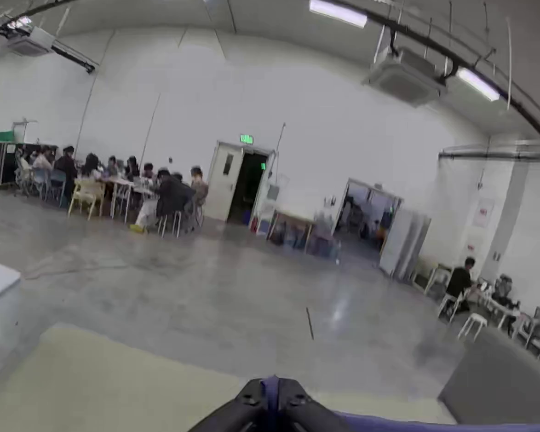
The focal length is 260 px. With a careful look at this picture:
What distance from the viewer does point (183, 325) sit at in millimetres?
1967

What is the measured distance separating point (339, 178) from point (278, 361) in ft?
18.79

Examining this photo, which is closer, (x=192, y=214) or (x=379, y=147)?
(x=192, y=214)

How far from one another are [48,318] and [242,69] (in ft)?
22.71

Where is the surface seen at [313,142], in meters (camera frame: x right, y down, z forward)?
(1.116, -1.949, 6.719)

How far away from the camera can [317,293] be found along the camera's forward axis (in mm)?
3660

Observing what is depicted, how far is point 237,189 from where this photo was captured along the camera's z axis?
23.777 ft

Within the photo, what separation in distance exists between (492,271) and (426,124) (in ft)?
15.26

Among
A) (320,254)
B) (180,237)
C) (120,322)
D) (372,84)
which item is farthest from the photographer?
(320,254)

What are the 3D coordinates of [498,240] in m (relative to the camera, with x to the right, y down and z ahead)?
(6.435, 0.313, 5.541)

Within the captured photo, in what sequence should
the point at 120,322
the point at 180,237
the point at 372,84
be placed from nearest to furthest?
the point at 120,322 < the point at 372,84 < the point at 180,237

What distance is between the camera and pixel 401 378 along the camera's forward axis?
1.91 m

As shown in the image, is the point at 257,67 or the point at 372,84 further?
the point at 257,67

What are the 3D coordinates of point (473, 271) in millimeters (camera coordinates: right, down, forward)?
(5883, 1306, 5954)

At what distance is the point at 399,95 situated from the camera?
11.632ft

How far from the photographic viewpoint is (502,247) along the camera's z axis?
5.54 m

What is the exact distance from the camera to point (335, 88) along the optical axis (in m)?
6.52

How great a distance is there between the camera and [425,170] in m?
6.76

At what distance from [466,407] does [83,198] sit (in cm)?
569.5

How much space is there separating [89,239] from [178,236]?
5.553 ft

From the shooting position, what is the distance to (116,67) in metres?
6.29

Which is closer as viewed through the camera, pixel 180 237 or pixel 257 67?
pixel 180 237

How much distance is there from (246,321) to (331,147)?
554.9 cm
